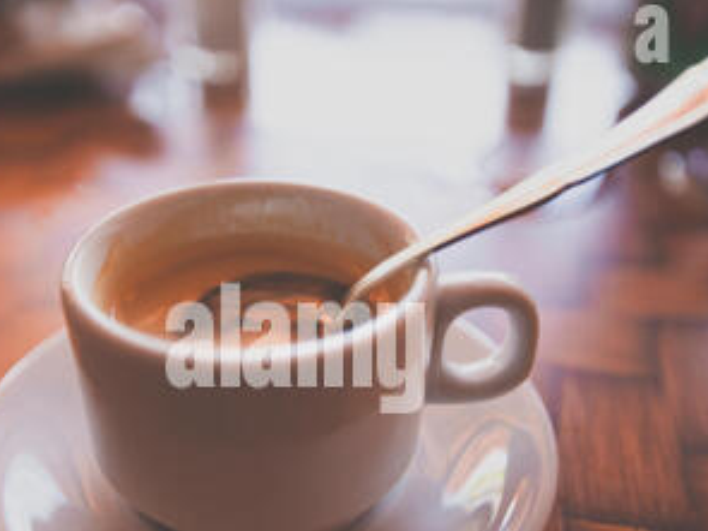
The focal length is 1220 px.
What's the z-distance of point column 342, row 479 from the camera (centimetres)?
About 22.5 cm
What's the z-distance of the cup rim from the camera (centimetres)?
About 21.2 cm
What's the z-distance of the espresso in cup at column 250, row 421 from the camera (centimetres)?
About 21.2 cm
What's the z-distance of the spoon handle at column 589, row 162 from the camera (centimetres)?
About 23.0 cm
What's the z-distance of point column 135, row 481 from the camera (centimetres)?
About 22.9 cm
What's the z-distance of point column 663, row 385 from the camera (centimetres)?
About 30.2 cm
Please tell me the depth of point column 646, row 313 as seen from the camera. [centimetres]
About 33.2 cm
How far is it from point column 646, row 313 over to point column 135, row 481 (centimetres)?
About 16.7 cm
